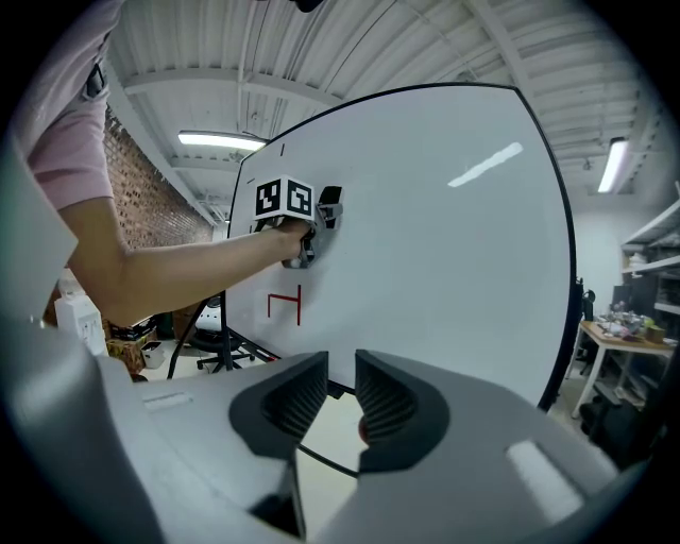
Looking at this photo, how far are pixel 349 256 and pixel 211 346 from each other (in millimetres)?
1556

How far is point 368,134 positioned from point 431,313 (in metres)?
0.50

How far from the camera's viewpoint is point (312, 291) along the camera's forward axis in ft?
1.44

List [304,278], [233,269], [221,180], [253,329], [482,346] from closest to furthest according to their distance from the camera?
[233,269], [482,346], [304,278], [253,329], [221,180]

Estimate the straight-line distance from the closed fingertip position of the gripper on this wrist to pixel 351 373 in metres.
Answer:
0.34

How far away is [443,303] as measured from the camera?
291 millimetres

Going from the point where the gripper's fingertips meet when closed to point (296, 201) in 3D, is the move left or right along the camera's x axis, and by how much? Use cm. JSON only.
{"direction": "left", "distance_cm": 6.3}

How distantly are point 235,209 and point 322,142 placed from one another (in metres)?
0.54

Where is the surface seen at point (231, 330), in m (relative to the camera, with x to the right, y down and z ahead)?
(-0.540, 0.292, 0.669)

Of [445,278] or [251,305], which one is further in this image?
[251,305]

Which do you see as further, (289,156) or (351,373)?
(289,156)

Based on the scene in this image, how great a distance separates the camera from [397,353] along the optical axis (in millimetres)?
328

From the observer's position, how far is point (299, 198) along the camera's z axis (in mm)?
240

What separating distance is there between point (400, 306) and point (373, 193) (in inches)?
10.72

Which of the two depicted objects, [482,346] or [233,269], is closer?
[233,269]

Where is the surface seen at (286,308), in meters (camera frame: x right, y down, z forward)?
(-0.174, 0.118, 0.486)

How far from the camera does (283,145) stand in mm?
543

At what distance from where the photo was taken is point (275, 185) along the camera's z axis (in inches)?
8.56

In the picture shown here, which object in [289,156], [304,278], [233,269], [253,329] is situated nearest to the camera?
[233,269]

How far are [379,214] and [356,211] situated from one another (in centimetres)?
6.1

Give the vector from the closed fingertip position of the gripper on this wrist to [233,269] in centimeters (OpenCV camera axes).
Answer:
(-15.2, -5.6, 10.3)

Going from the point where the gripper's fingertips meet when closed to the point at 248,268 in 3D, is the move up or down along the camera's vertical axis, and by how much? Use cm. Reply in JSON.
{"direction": "up", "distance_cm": 5.8}

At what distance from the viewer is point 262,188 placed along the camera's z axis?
225 millimetres

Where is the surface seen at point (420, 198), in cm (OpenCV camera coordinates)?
(17.4, -16.2, 31.5)

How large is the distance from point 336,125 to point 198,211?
4.84m

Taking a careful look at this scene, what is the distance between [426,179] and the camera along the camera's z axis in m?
0.31

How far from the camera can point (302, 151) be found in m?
0.49
